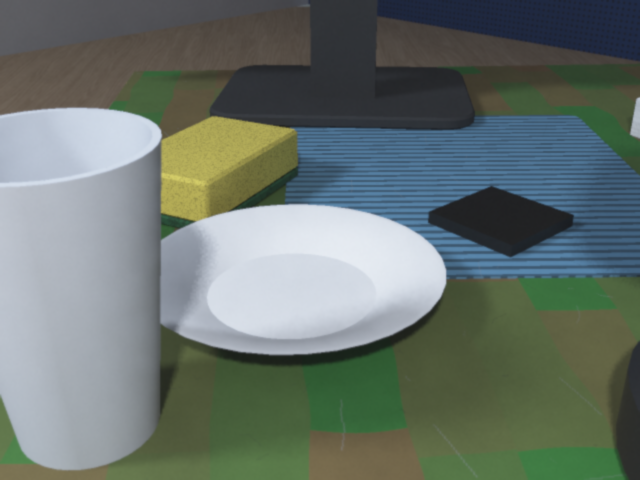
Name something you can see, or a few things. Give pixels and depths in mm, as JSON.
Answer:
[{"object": "tile", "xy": [501, 220], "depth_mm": 446}, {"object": "sponge", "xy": [223, 168], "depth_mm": 451}]

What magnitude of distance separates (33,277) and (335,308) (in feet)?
0.54

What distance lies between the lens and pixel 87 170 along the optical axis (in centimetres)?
29.0

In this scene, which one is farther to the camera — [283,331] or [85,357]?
[283,331]

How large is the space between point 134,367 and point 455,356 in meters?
0.14

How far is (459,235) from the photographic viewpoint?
0.44 m

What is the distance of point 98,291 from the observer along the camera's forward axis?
24.4 cm

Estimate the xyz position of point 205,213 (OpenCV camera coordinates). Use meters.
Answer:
(-0.065, -0.015, 0.440)

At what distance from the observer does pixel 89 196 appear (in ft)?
0.74

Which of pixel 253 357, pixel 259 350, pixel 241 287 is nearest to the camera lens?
pixel 259 350

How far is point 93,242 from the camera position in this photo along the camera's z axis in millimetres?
234

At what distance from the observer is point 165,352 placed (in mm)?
343

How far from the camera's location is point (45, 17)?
368.9 cm

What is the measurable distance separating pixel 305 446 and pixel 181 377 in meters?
0.07

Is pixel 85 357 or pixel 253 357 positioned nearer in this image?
pixel 85 357

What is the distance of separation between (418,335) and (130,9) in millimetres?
3969

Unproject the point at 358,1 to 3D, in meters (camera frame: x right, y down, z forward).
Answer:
(0.031, -0.194, 0.629)

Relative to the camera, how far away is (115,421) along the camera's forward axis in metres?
0.27
